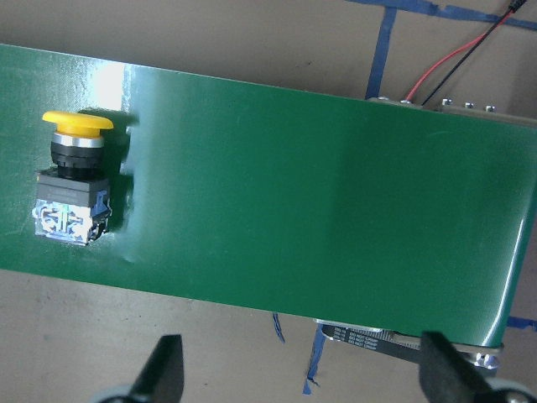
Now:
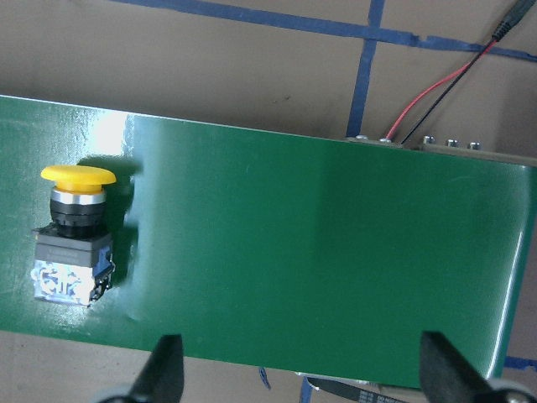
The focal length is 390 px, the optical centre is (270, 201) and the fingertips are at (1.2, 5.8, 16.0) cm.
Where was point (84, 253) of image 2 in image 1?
[82, 194]
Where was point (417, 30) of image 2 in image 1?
[436, 0]
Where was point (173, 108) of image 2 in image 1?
[190, 67]
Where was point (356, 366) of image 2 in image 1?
[366, 313]
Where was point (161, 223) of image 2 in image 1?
[155, 171]
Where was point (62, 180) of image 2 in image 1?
[62, 123]
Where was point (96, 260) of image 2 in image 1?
[93, 201]
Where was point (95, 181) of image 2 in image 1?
[93, 125]
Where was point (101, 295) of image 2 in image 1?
[98, 236]
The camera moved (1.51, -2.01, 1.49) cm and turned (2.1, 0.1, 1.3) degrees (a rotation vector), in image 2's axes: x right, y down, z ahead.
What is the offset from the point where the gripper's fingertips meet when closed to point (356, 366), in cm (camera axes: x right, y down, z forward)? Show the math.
In image 1: (366, 313)
Lens distortion: small
Without the rotation = (366, 313) rotated by (-2.1, -0.1, -1.3) degrees = (369, 326)
Parallax in y = 326 - 366 = -40 px
Pixels from centre = 326 - 201 = 125 px
Depth = (focal length × move down - pixels from centre × move ahead) / parallax = (390 × (-2.01) - 125 × 1.49) / (-40) = (-783.9 - 186.25) / (-40) = -970.15 / (-40) = 24.3 cm
Right of the camera = (x - centre x) × depth / focal length = (356 - 270) × 24.3 / 390 = 5.4 cm
Down from the camera = (y - centre y) × depth / focal length = (366 - 201) × 24.3 / 390 = 10.3 cm
Offset = (right, down, depth) - fingertips = (5.4, 10.3, 24.3) - (1.2, 5.8, 16.0) = (4.2, 4.5, 8.3) cm
Would the fingertips close on that exact spot? no
